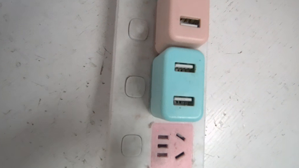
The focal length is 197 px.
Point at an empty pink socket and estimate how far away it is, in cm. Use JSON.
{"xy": [172, 146], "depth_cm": 15.4}
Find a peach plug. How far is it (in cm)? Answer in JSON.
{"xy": [182, 11], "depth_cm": 11.4}
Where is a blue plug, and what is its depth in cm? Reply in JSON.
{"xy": [177, 84], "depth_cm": 11.2}
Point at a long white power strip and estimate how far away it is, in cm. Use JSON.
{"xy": [123, 64], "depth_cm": 15.1}
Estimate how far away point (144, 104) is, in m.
0.152
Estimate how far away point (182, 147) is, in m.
0.155
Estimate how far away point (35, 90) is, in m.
0.165
